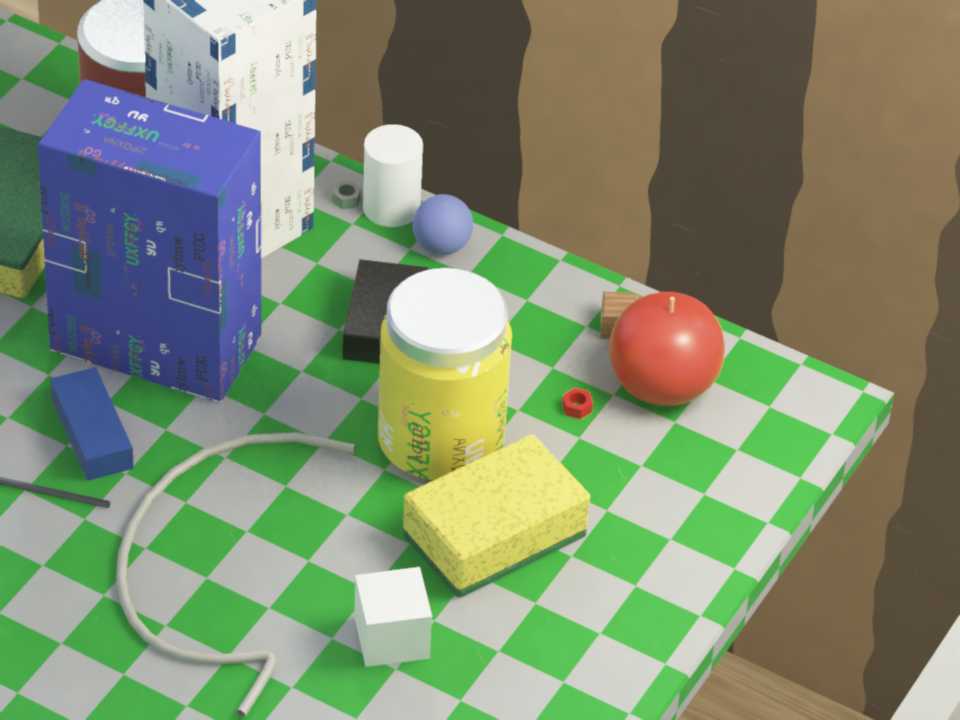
**How far back from the lens is the cube at <392, 616>? Spell it out.**
two hundred three centimetres

**How far back from the lens is the box at <152, 239>? Spell it out.**
two hundred eleven centimetres

**How far back from the lens is the block at <91, 423>? Spell it out.**
two hundred fourteen centimetres

**How far back from the lens is the spot at <142, 610>? Spell it out.**
two hundred seven centimetres

**How far back from the lens is the cylinder at <392, 175>? Spell it out.**
two hundred twenty-six centimetres

**How far back from the lens is the spot at <379, 158>? Spell it out.**
two hundred twenty-six centimetres

**what is distance of the spot at <293, 73> to the camera
Spell it out.**
two hundred nineteen centimetres

**distance from camera to the spot at <0, 199>? Spell it out.**
two hundred twenty-five centimetres

